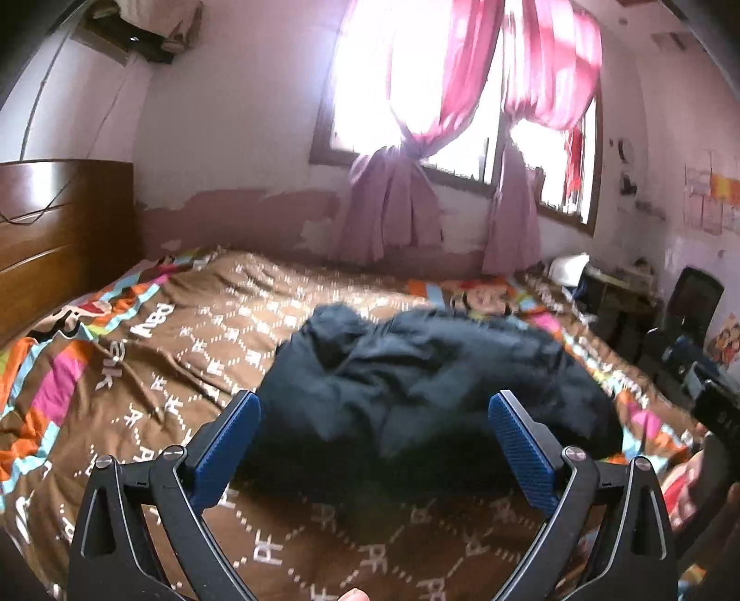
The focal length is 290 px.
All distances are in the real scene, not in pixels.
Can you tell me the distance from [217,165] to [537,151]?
5.438ft

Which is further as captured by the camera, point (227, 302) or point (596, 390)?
point (227, 302)

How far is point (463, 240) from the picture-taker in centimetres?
128.2

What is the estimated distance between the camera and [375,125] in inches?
41.63

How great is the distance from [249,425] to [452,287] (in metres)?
1.140

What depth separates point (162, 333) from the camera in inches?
18.89

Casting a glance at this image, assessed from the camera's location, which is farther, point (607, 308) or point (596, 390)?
point (607, 308)

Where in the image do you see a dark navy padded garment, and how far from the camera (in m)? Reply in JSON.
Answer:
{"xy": [429, 388], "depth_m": 0.296}

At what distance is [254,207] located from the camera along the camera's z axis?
107.7 centimetres

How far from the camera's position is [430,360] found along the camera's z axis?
32.4cm

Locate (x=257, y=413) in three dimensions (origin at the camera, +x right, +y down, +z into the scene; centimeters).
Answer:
(-5.1, 4.5, 11.1)

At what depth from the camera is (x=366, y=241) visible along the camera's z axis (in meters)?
1.119

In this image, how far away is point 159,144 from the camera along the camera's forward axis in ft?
2.753

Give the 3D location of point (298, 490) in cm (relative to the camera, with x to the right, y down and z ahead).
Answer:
(-8.0, 19.2, 24.8)

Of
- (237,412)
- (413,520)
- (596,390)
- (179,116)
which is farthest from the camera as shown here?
(179,116)

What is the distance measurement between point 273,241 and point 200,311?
2.155 ft

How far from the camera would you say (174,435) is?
0.254 m

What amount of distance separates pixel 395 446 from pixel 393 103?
1255mm
